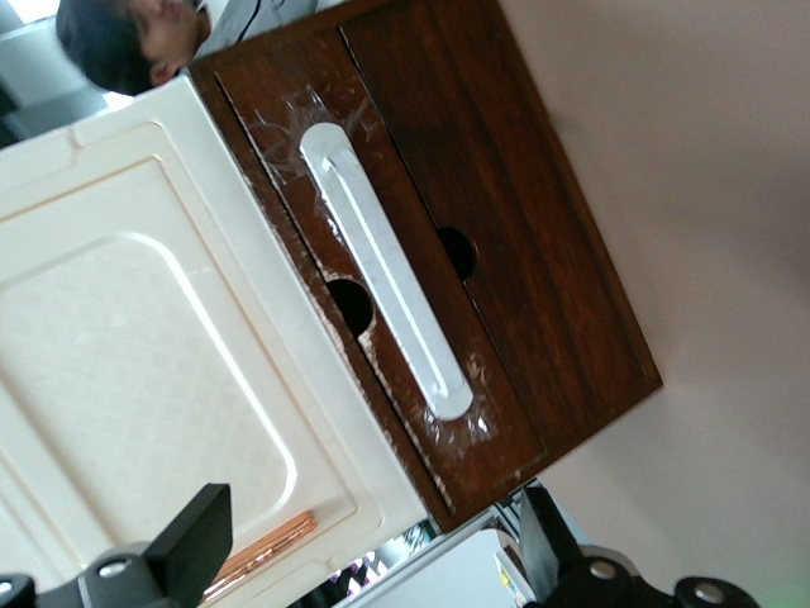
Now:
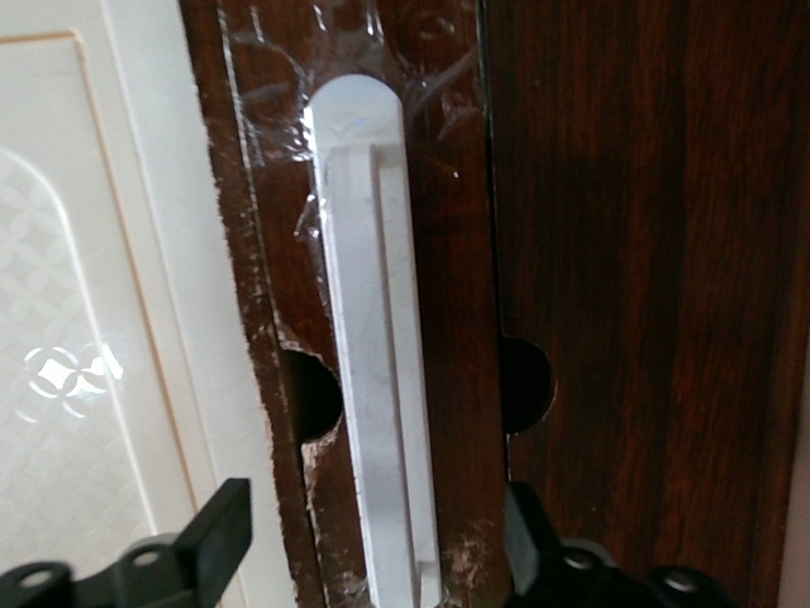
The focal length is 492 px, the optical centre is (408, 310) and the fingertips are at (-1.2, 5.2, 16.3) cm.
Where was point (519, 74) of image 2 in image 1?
[391, 100]
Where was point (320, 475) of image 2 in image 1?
[376, 348]
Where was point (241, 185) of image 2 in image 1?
[275, 199]
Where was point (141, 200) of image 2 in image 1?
[216, 233]
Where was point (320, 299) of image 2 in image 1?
[339, 243]
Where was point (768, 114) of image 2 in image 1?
[504, 84]
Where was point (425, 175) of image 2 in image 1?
[367, 161]
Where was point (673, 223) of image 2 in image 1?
[490, 139]
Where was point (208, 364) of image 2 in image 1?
[284, 317]
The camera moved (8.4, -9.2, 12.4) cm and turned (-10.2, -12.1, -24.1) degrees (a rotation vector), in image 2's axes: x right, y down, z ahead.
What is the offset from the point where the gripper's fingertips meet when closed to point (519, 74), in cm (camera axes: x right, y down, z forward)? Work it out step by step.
Same point in image 1: (391, 100)
Lens distortion: small
Corrected for the turn = (391, 100) rotated by (10.2, 12.1, 24.1) degrees = (617, 16)
Parallax in x = 617 - 519 = 98 px
Pixels from centre = 617 - 408 = 209 px
Depth = (focal length × move right - pixels from centre × move ahead) / parallax = (492 × 8.4 - 209 × 12.4) / 98 = (4132.8 - 2591.6) / 98 = 1541.2 / 98 = 15.7 cm
Right of the camera = (x - centre x) × depth / focal length = (519 - 408) × 15.7 / 492 = 3.5 cm
Down from the camera = (y - centre y) × depth / focal length = (74 - 310) × 15.7 / 492 = -7.5 cm
From the fingertips = (right, down, depth) - fingertips = (3.5, -7.5, 15.7) - (-1.2, 5.2, 16.3) = (4.7, -12.7, -0.6) cm
Is that point where the fingertips would close? no
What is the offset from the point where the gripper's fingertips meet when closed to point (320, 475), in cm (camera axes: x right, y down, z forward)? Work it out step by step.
Same point in image 1: (376, 348)
Lens distortion: small
Corrected for the turn = (376, 348) rotated by (10.2, 12.1, 24.1) degrees = (483, 268)
Parallax in y = 268 - 475 = -207 px
Pixels from centre = 268 - 310 = -42 px
Depth = (focal length × move down - pixels from centre × move ahead) / parallax = (492 × (-9.2) - (-42) × 12.4) / (-207) = (-4526.4 - (-520.8)) / (-207) = -4005.6 / (-207) = 19.4 cm
Right of the camera = (x - centre x) × depth / focal length = (320 - 408) × 19.4 / 492 = -3.5 cm
Down from the camera = (y - centre y) × depth / focal length = (475 - 310) × 19.4 / 492 = 6.5 cm
From the fingertips = (right, down, depth) - fingertips = (-3.5, 6.5, 19.4) - (-1.2, 5.2, 16.3) = (-2.3, 1.3, 3.1) cm
Is that point where the fingertips would close? no
